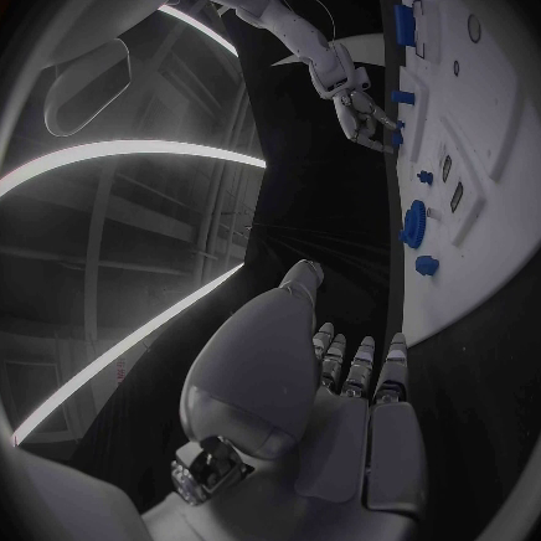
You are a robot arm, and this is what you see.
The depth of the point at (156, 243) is 203.1 cm.
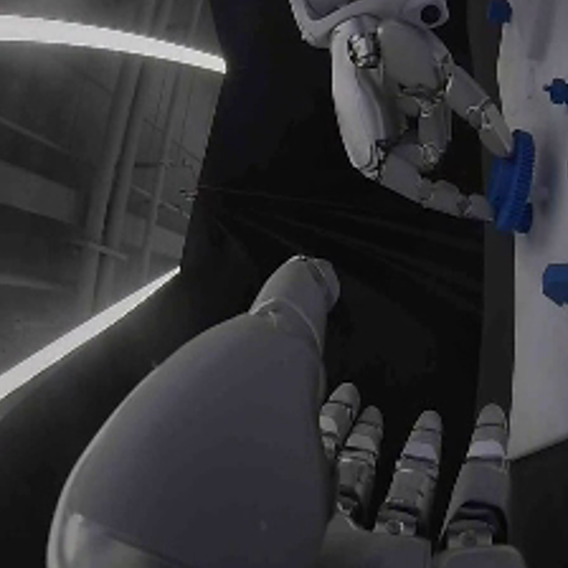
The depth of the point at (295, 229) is 126.5 cm.
